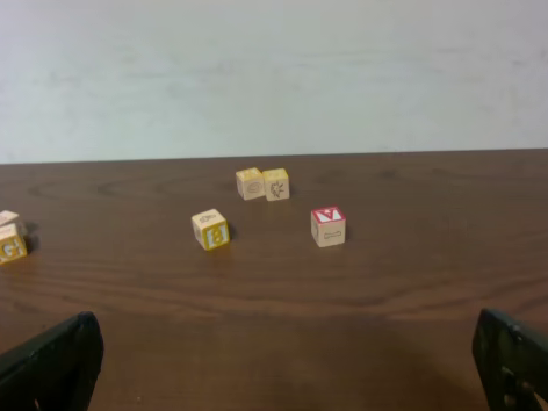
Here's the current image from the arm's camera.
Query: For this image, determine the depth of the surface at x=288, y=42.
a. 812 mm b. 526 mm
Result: b. 526 mm
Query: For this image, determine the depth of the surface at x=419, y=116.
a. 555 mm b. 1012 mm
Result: a. 555 mm
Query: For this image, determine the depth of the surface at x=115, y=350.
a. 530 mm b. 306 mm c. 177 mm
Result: b. 306 mm
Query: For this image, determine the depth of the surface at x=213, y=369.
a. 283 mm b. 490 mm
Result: a. 283 mm
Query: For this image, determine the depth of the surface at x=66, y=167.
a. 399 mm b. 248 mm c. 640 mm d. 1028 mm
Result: c. 640 mm
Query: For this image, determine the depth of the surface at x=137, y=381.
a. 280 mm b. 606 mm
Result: a. 280 mm
